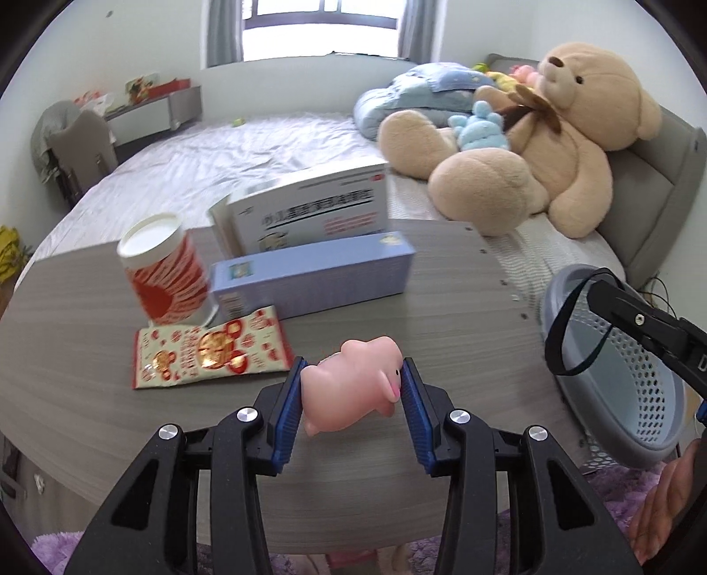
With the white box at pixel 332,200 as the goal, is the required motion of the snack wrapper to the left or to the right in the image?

Right

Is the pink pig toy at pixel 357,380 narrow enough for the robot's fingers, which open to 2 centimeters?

No

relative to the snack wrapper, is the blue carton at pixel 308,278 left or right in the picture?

Right

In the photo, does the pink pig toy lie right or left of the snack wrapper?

Right

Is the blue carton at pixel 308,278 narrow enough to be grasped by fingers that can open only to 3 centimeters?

No

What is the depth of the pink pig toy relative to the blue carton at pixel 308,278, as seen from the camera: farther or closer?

Closer

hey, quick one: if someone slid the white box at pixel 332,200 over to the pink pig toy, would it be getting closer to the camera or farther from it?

Closer

